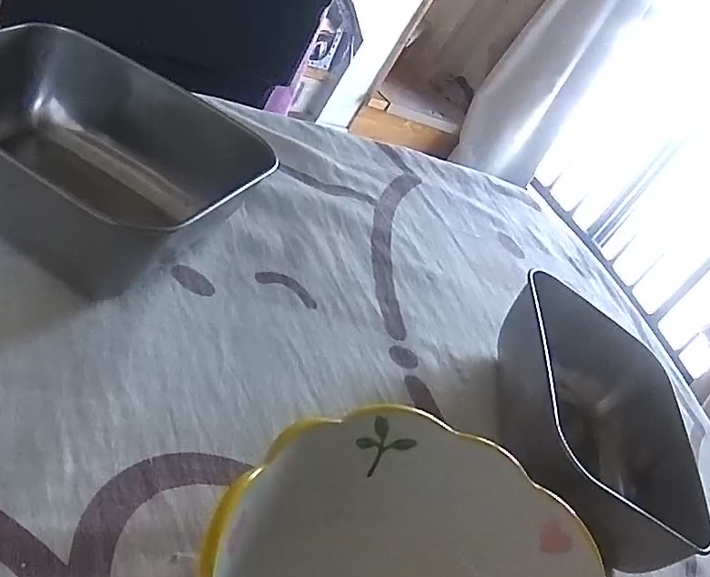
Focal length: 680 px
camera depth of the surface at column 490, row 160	267 cm.
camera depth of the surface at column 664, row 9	242 cm.
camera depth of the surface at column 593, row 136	271 cm.
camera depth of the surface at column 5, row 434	17 cm.
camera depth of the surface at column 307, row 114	233 cm.
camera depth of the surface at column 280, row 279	29 cm.
